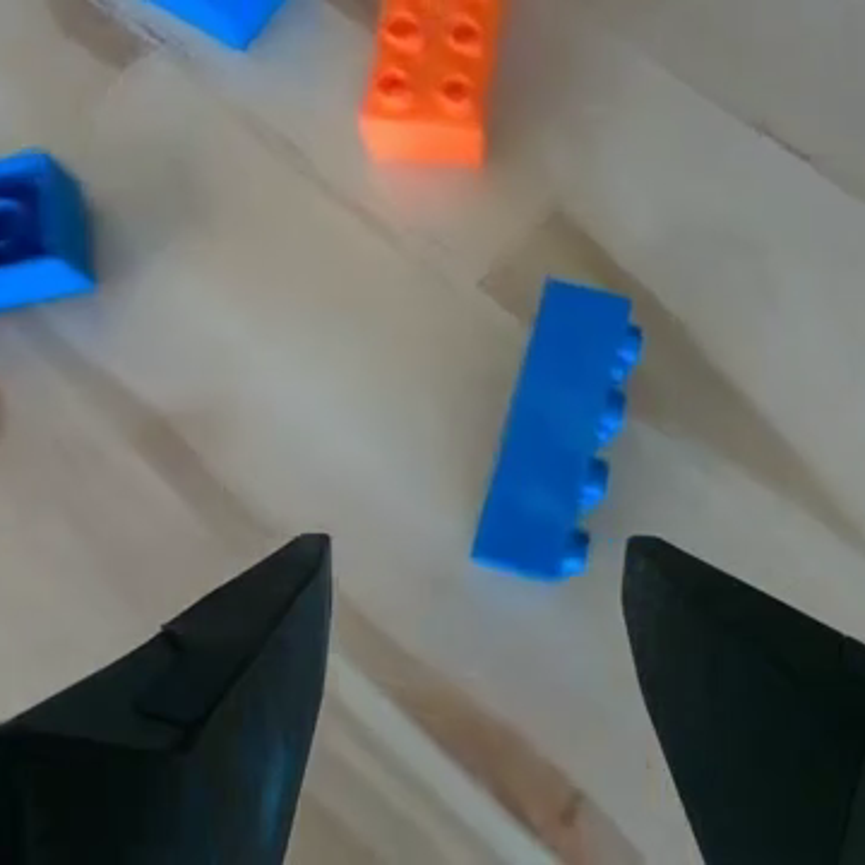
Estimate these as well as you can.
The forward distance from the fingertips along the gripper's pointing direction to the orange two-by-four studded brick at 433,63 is 0.127 meters.
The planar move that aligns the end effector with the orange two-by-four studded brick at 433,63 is 0.007 meters to the left and 0.079 meters up.
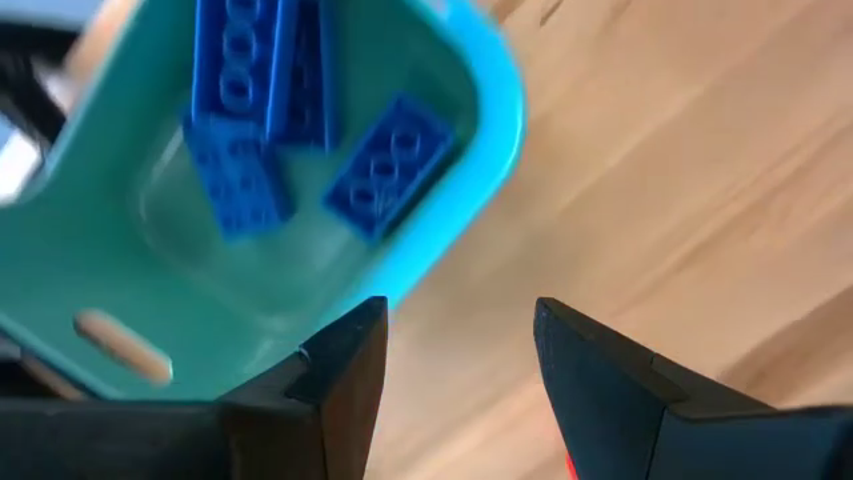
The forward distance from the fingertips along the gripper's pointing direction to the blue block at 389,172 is 0.107 meters.
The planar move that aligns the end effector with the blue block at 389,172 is 0.029 meters to the left and 0.017 meters up.
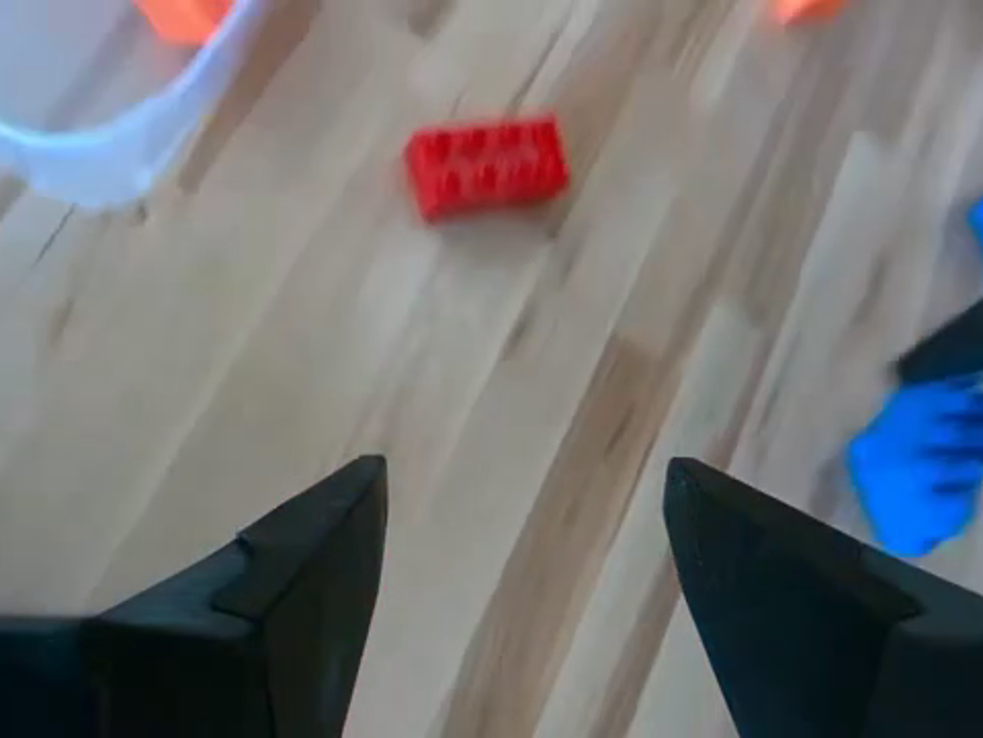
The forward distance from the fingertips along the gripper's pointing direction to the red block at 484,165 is 0.188 meters.
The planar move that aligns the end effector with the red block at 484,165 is 0.008 meters to the left and 0.043 meters up.
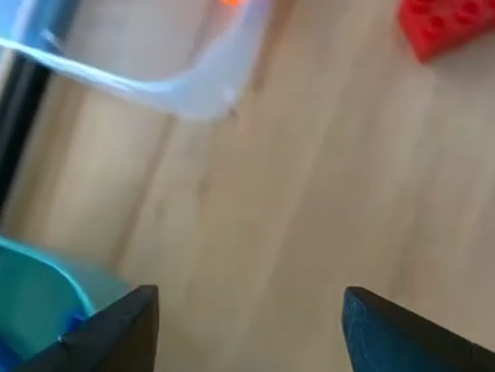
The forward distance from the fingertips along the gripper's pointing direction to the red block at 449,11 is 0.148 meters.
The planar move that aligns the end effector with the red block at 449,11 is 0.106 meters to the right and 0.085 meters up.
